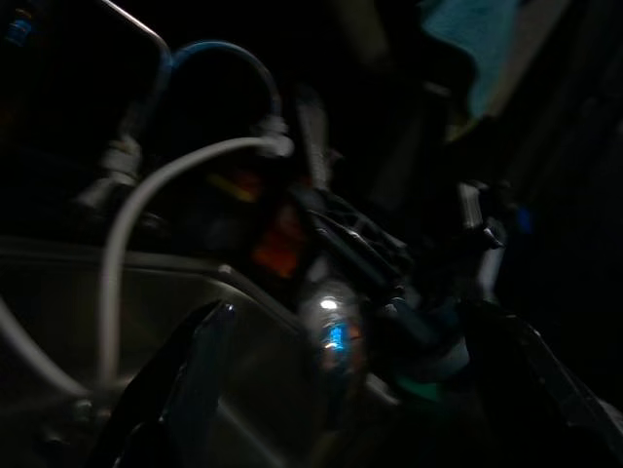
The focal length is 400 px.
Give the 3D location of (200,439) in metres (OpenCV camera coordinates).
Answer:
(-0.023, 0.041, 0.076)

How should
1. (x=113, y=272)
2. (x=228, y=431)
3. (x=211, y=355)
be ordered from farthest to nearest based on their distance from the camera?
(x=228, y=431)
(x=113, y=272)
(x=211, y=355)

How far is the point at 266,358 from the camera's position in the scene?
2.163 ft

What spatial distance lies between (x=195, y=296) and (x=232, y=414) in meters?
0.203

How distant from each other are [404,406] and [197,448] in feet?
1.934

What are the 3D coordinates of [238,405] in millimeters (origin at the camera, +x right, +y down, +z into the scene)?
(-129, 292, 656)

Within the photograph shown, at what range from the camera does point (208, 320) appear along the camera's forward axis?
0.092 metres

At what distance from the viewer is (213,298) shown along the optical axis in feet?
2.196

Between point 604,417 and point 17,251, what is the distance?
1.609ft

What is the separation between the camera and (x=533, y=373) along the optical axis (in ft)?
0.237

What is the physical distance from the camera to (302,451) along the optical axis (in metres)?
0.618

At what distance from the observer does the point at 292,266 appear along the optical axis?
2.606ft

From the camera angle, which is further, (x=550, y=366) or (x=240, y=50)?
(x=240, y=50)

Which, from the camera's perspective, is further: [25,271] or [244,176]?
[244,176]

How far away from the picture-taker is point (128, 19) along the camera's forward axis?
340 mm

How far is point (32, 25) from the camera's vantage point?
1.149 feet

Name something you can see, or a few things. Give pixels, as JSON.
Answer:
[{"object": "spoon", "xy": [328, 327]}]

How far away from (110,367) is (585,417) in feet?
1.243
